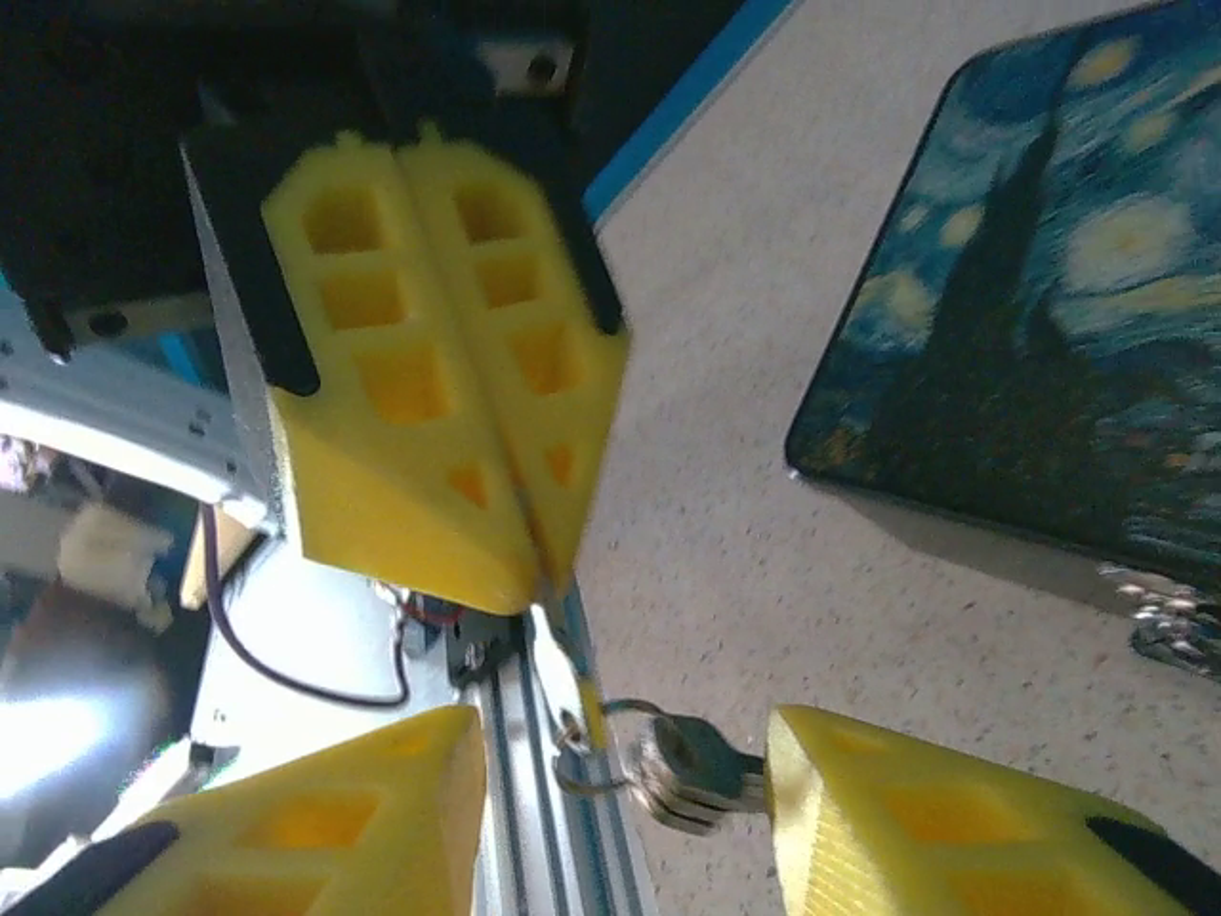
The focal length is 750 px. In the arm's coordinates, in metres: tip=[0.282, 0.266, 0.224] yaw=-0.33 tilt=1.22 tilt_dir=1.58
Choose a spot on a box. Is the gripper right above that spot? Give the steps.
Box: at (1033, 325)
Going straight down, the gripper lands at: (669, 756)
Error right in the image ≈ 0.049 m
Error up in the image ≈ 0.134 m
Image right, in the arm's axes = (cos(yaw), sin(yaw)) = (cos(-0.33), sin(-0.33)) = (0.946, -0.324)
Image up, in the arm's axes = (-sin(yaw), cos(yaw)) = (0.324, 0.946)
Move = error right × image right + error up × image up = 0.049 × (0.946, -0.324) + 0.134 × (0.324, 0.946) = (0.090, 0.111) m
Target = tip + move = (0.282, 0.266) + (0.090, 0.111) = (0.372, 0.377) m
Length of the move = √(0.090² + 0.111²) = 0.143 m
Lined up (within 0.02 m)? 0.143 ≥ 0.02, so no
